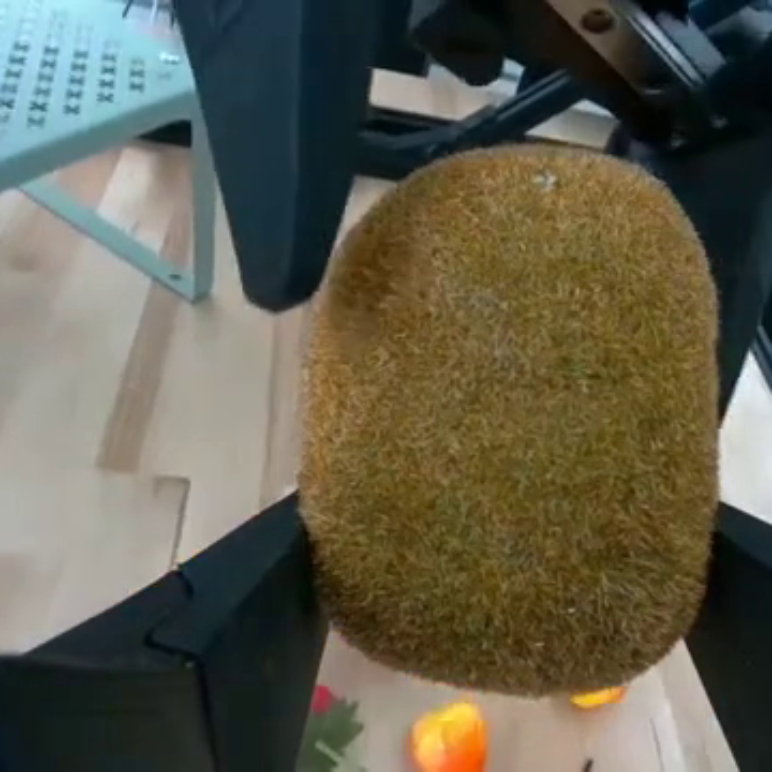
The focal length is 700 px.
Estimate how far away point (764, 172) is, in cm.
13.8
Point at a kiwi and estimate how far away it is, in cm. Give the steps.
Location: (509, 408)
Opposite edges: (508, 144), (508, 693)
Size in pixels = 693 - 144 = 549 px
Actual size ~ 6.5 cm
Depth = focal length * actual size / size in pixels = 700 * 6.5 / 549 = 8.3 cm
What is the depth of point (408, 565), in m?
0.08
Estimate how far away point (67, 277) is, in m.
0.39
